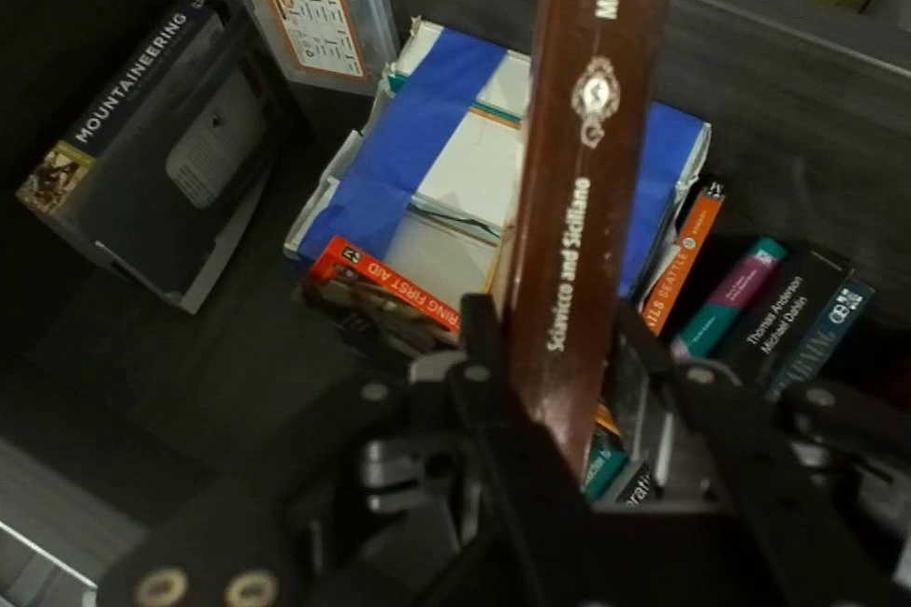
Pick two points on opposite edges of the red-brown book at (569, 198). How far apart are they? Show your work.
Real size ~ 2.5 cm
Endpoints: (519, 190), (631, 209)
Size in the image = sqrt((631 - 519)**2 + (209 - 190)**2) = 114 px
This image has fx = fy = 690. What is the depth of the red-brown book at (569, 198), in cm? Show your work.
Depth = focal length * real size / size in the image = 690 * 2.5 / 114 = 15.1 cm
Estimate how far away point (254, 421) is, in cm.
61.5
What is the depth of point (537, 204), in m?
0.153
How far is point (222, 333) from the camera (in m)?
0.642
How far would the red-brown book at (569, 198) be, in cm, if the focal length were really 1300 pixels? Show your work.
Depth = focal length * real size / size in the image = 1300 * 2.5 / 114 = 28.5 cm
